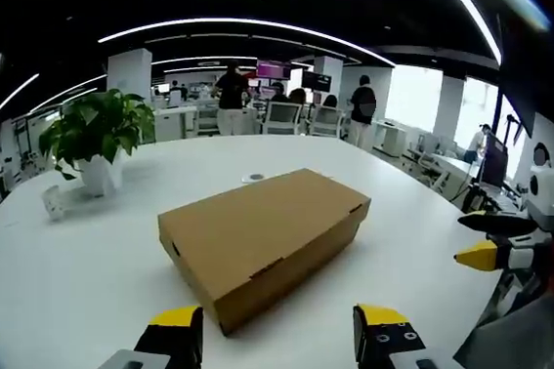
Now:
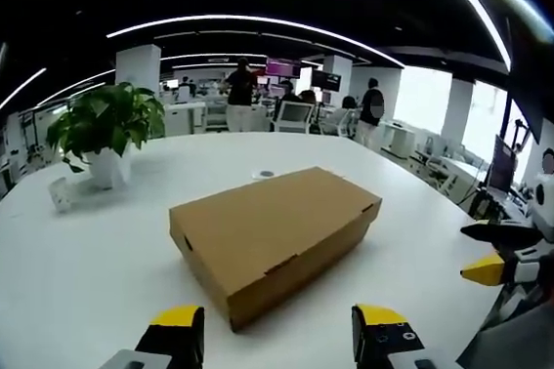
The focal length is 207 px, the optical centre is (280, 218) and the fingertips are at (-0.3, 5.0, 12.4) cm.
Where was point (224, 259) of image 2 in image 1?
[210, 263]
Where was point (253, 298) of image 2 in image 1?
[241, 302]
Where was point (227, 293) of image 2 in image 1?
[213, 298]
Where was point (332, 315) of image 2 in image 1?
[321, 318]
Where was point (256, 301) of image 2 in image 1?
[244, 305]
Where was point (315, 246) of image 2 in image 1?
[301, 249]
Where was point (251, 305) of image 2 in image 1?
[240, 309]
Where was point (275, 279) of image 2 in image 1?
[262, 283]
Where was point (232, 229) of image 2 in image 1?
[219, 234]
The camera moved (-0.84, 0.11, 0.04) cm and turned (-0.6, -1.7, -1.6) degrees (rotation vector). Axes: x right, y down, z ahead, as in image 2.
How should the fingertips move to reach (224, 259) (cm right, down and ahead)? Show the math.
Match in image 1: (210, 263)
Lens distortion: small
Without the rotation = (210, 263) rotated by (0.6, 1.7, 1.6) degrees = (216, 258)
Parallax in x = 216 − 224 = -8 px, too small to triangulate
Depth by eye ≈ 18.8 cm
Right of the camera ≈ -5.3 cm
Down from the camera ≈ 3.8 cm
Offset = (right, down, depth) − fingertips = (-5.3, 3.8, 18.8) − (-0.3, 5.0, 12.4) = (-5.0, -1.2, 6.4) cm
Between the fingers? no
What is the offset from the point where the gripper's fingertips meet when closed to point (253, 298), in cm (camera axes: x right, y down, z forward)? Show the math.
Match in image 1: (241, 302)
Lens distortion: small
Without the rotation = (241, 302) rotated by (0.6, 1.7, 1.6) degrees = (245, 298)
Parallax in x = 245 − 253 = -8 px, too small to triangulate
Depth by eye ≈ 18.9 cm
Right of the camera ≈ -2.6 cm
Down from the camera ≈ 7.7 cm
Offset = (right, down, depth) − fingertips = (-2.6, 7.7, 18.9) − (-0.3, 5.0, 12.4) = (-2.3, 2.7, 6.5) cm
Between the fingers? no
